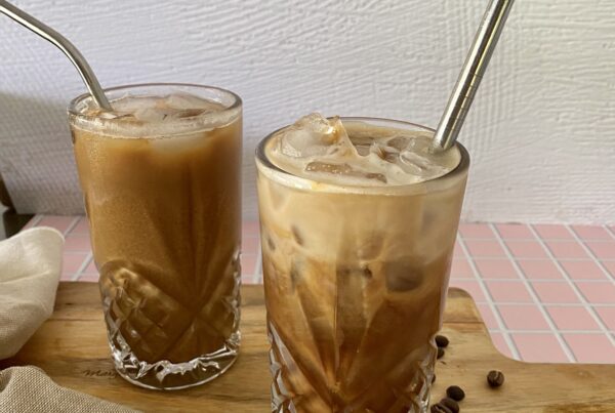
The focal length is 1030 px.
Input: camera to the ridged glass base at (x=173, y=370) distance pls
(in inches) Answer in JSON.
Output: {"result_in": 19.4}
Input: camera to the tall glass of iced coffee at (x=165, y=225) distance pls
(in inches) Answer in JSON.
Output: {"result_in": 18.3}
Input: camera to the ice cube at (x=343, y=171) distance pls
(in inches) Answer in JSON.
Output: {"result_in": 15.4}
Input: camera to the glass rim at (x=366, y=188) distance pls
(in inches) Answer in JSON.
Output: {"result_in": 15.0}
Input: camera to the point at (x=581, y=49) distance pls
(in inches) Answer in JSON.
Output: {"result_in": 24.1}
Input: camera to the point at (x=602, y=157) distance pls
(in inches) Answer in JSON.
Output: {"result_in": 25.9}
